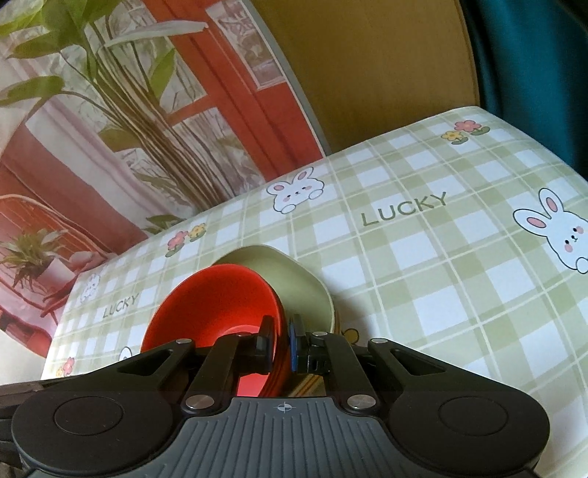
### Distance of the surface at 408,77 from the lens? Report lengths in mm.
~317 mm

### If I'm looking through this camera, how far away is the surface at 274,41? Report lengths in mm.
~279 mm

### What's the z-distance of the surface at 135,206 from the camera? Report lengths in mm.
~465 mm

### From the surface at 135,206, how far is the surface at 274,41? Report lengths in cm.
~37.7 cm

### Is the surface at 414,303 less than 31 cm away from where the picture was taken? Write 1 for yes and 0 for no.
1

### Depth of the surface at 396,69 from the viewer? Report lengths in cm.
~31.0 cm

